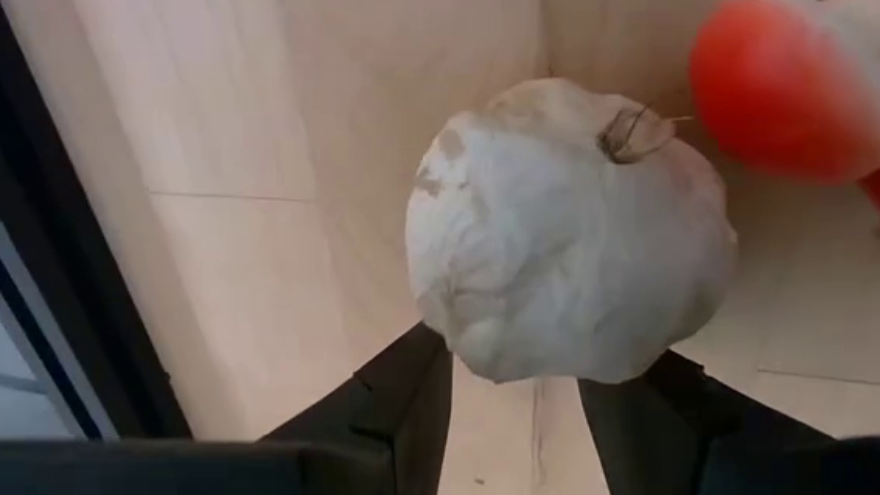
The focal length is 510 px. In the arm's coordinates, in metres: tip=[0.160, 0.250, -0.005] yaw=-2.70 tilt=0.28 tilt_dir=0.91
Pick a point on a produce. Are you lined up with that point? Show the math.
Produce: pixel (795, 55)
Going straight down, the gripper lands at: (525, 326)
Error right in the picture ≈ 0.033 m
Error up in the picture ≈ 0.060 m
Picture right, in the arm's axes = (cos(yaw), sin(yaw)) = (cos(-2.70), sin(-2.70)) = (-0.904, -0.427)
Picture up, in the arm's axes = (-sin(yaw), cos(yaw)) = (0.427, -0.904)
Move = error right · picture right + error up · picture up = 0.033 · (-0.904, -0.427) + 0.060 · (0.427, -0.904) = (-0.004, -0.068) m
Goal = tip + move = (0.160, 0.250) + (-0.004, -0.068) = (0.156, 0.182) m
Length of the move = √((-0.004)² + (-0.068)²) = 0.068 m
Lined up (within 0.02 m)? 0.068 ≥ 0.02, so no
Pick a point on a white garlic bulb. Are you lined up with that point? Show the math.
White garlic bulb: pixel (571, 235)
Going straight down, the gripper lands at: (525, 326)
Error right in the picture ≈ 0.010 m
Error up in the picture ≈ 0.040 m
Picture right, in the arm's axes = (cos(yaw), sin(yaw)) = (cos(-2.70), sin(-2.70)) = (-0.904, -0.427)
Picture up, in the arm's axes = (-sin(yaw), cos(yaw)) = (0.427, -0.904)
Move = error right · picture right + error up · picture up = 0.010 · (-0.904, -0.427) + 0.040 · (0.427, -0.904) = (0.008, -0.040) m
Goal = tip + move = (0.160, 0.250) + (0.008, -0.040) = (0.168, 0.210) m
Length of the move = √(0.008² + (-0.040)²) = 0.041 m
Lined up (within 0.02 m)? 0.041 ≥ 0.02, so no
